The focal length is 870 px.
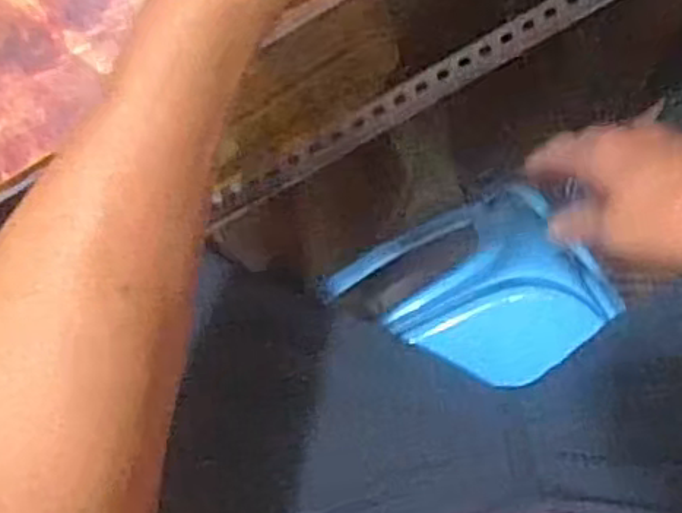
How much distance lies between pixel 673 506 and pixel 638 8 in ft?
2.221

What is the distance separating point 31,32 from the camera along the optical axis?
1.141ft

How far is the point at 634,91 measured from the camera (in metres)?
0.979

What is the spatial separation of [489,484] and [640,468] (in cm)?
7.4

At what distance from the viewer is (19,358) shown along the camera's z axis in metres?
0.251

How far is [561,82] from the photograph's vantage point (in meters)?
0.897

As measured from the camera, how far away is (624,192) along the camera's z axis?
44.9 centimetres

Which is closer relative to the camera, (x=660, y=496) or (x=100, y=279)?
(x=100, y=279)

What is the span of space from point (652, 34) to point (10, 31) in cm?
79.0

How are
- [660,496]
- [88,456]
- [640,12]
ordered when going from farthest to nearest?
[640,12], [660,496], [88,456]

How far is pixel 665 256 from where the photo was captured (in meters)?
0.427

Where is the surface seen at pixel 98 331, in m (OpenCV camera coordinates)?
(-0.072, 0.022, 0.262)

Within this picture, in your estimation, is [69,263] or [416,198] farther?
[416,198]

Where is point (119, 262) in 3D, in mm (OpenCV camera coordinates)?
(-68, 1, 267)

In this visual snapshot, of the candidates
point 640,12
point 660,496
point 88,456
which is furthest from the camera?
point 640,12

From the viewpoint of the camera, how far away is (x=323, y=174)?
0.981m

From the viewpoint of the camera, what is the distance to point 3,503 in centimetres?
23.9

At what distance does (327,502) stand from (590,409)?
142 millimetres

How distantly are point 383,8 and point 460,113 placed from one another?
0.147 meters

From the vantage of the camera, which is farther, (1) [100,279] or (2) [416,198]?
(2) [416,198]

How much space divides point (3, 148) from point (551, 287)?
368mm

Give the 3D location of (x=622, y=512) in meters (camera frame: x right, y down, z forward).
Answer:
(0.137, 0.123, 0.435)

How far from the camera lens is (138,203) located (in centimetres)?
27.1
